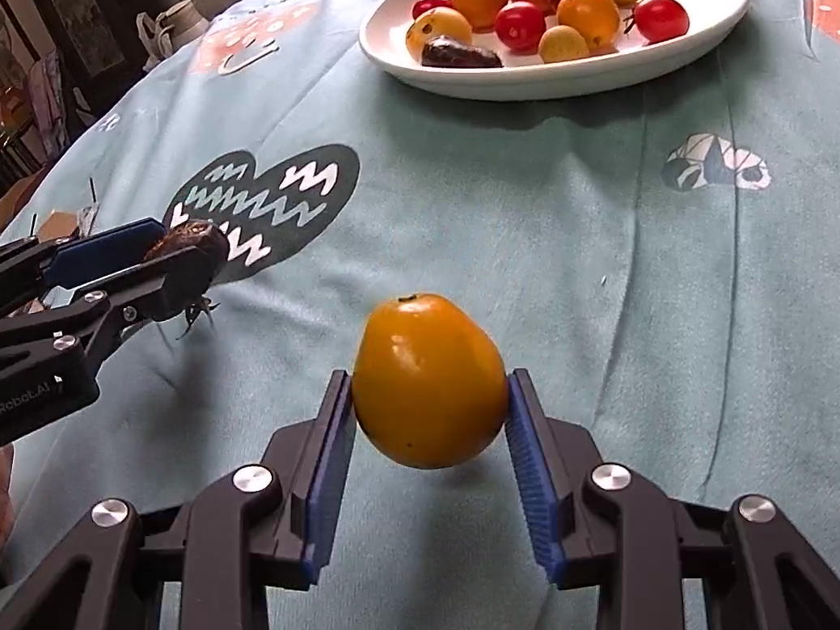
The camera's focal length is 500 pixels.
Prompt: Relative to the red fruit at (519, 24), is the smooth orange-yellow fruit at (429, 382) closer to or farther from the camera?
Response: closer

Prompt: Does the smooth orange-yellow fruit at (429, 382) have a width smaller than 1 centimeter?
Response: no

Prompt: The red tomato at (658, 17) doesn't move. Which way, right or left, does the smooth orange-yellow fruit at (429, 382) need to travel in the image to reach it?
Response: right

Prompt: Picture-wise, is the smooth orange-yellow fruit at (429, 382) up or down from the red tomato at (658, 17)?
Response: down

Prompt: Relative to the smooth orange-yellow fruit at (429, 382), which way is the small orange at (586, 10) in the photo: right or left?
Response: right

Prompt: Direction check: does moving the red fruit at (519, 24) to the red tomato at (658, 17) mean going left or right in the image?
Response: right

Prompt: What depth direction, closer to the camera or farther from it, takes the smooth orange-yellow fruit at (429, 382) to the red tomato at (658, 17)?
Response: farther

Prompt: Image-space vertical direction of the smooth orange-yellow fruit at (429, 382) relative to the red fruit at (519, 24): up or down?
Response: down

